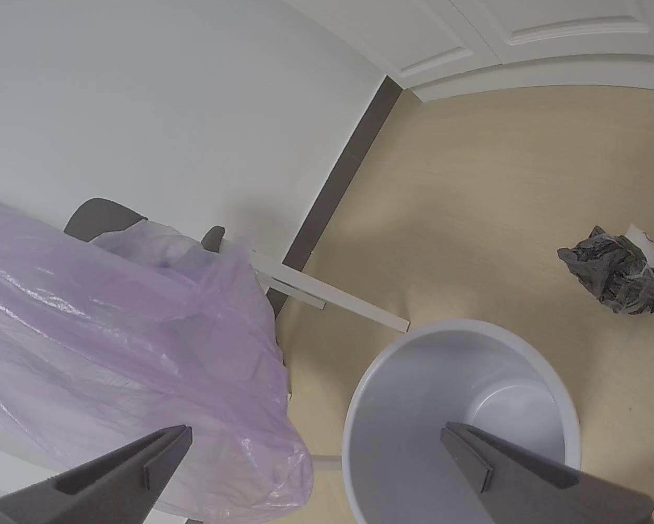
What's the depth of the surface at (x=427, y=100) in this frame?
The camera is 0.848 m from the surface at (x=427, y=100).
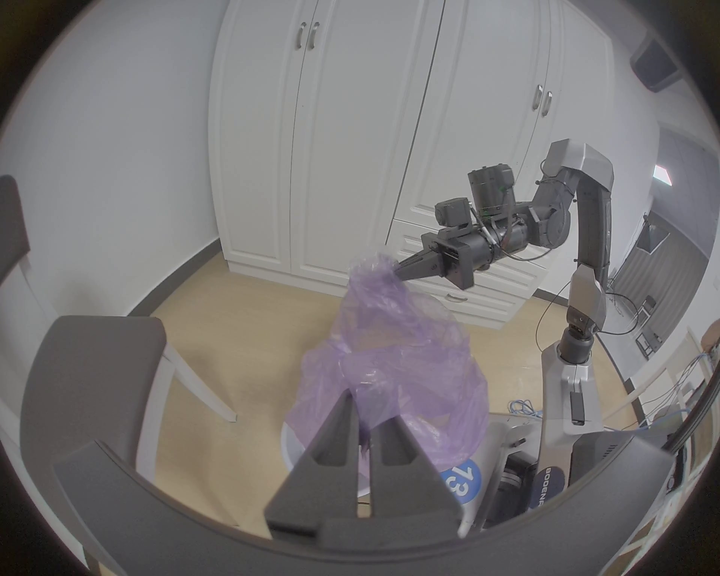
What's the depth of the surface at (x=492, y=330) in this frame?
The camera is 0.970 m from the surface at (x=492, y=330).
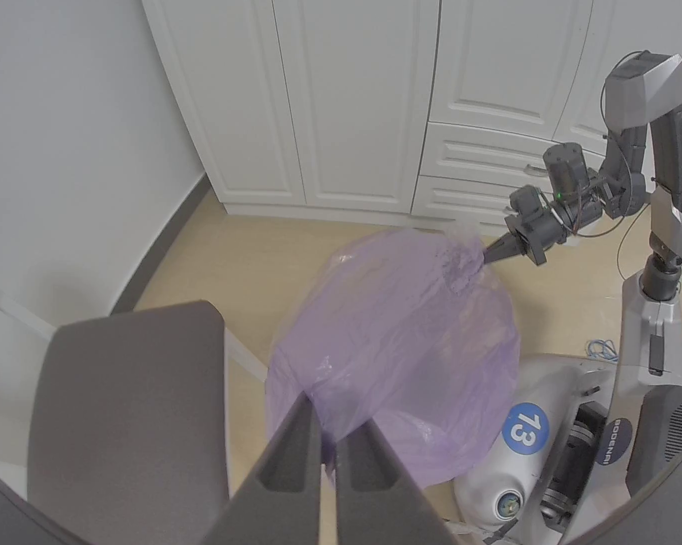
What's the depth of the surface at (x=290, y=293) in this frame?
The camera is 0.859 m from the surface at (x=290, y=293).
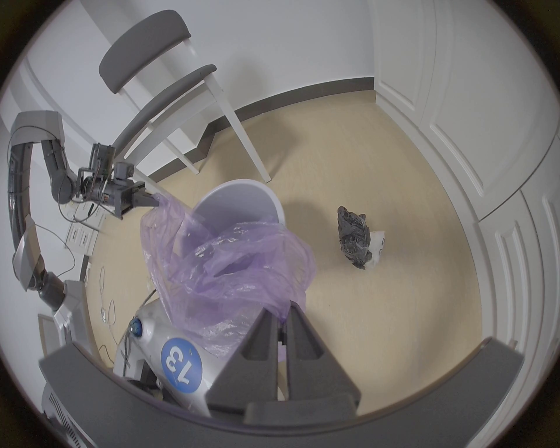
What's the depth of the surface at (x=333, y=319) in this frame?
The camera is 0.341 m from the surface at (x=333, y=319).
